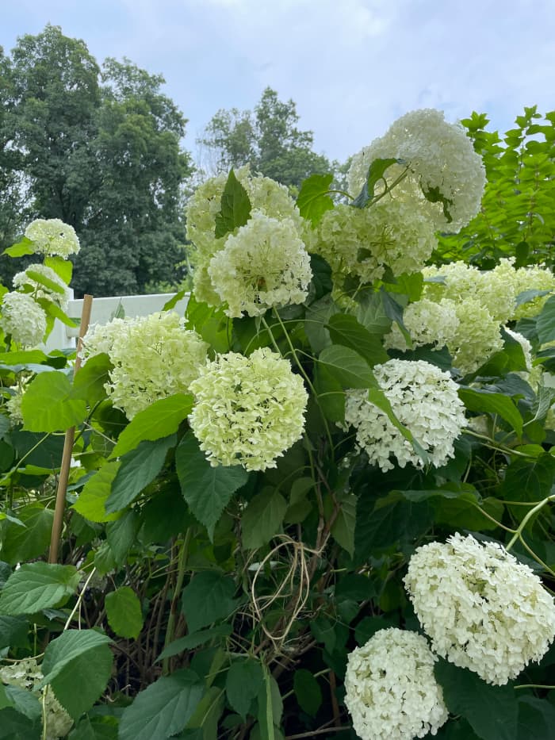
Give the depth of the bamboo stake @ (67, 445) relative to the camera. Use feet. No need to be exact.
Answer:
6 feet
Which is farther from the spot the photo was taken from, the spot at (244, 380) or the thin green stem @ (176, 596)?
Answer:
the thin green stem @ (176, 596)
Depth-wise, the spot at (288, 393) or the spot at (452, 166): which comes first?
Answer:
the spot at (288, 393)
Let me know the depth of the spot at (384, 239). Use feet. No need to be exact.
Answer:
5 feet
From the spot at (452, 166), how far is the spot at (244, 380) (feet)? No need to be exact.
Answer:
2 feet
